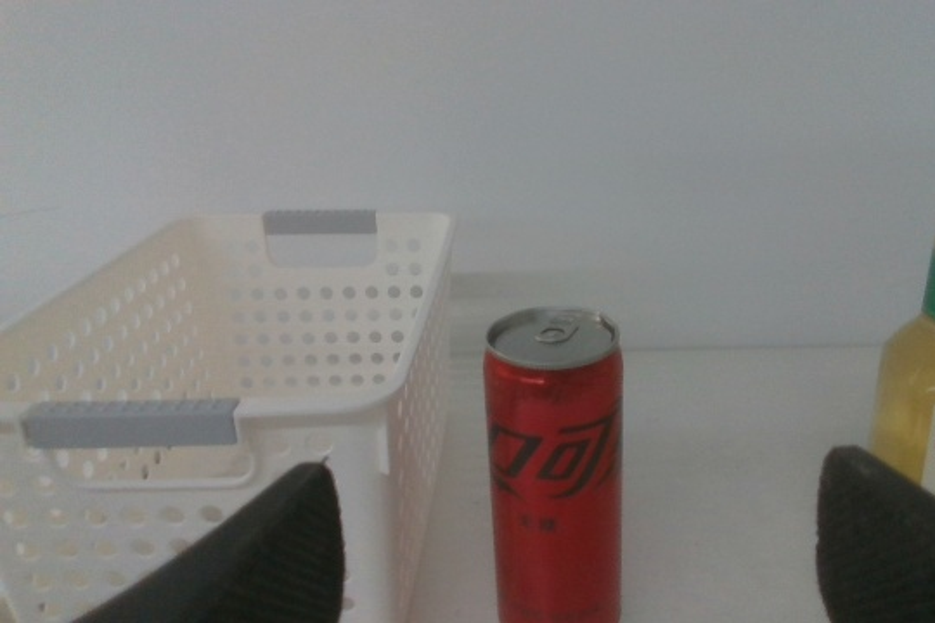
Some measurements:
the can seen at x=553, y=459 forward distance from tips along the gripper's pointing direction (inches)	6
